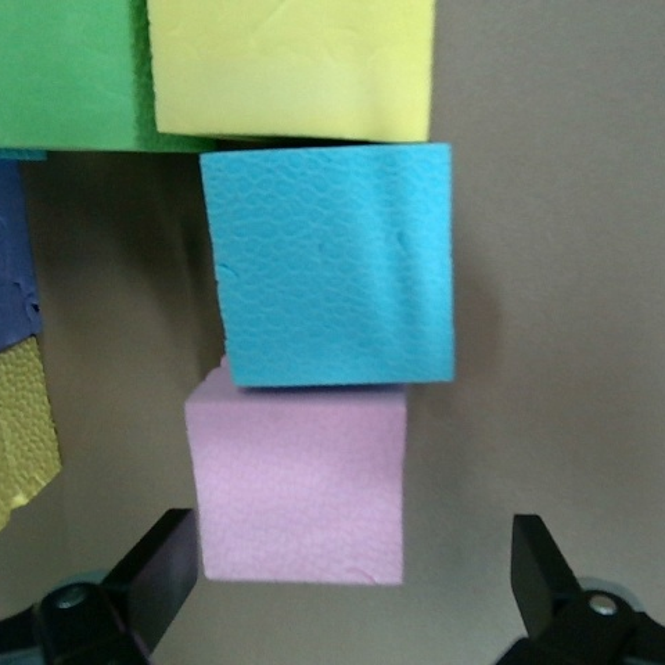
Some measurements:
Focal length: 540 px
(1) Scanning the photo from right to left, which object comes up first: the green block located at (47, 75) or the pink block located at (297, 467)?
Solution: the pink block
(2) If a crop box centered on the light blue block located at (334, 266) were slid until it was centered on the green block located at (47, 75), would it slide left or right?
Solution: left
